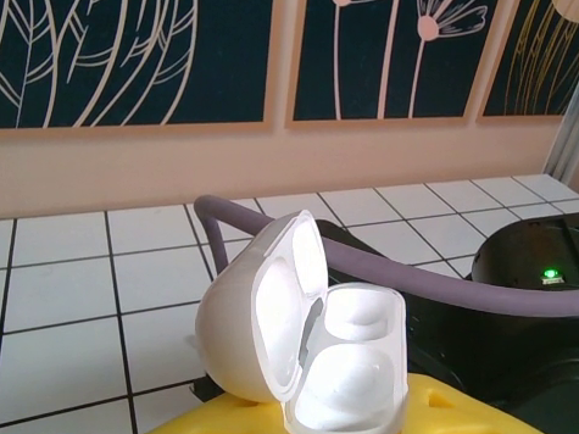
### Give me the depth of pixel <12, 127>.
55.7 centimetres

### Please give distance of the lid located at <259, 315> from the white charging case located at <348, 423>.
2.3 centimetres

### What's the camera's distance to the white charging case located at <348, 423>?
7.5 centimetres

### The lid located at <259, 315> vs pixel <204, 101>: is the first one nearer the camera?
yes

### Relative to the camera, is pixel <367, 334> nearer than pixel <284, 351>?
no

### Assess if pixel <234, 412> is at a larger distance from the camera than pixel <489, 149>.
no

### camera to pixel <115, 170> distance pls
62.2 centimetres

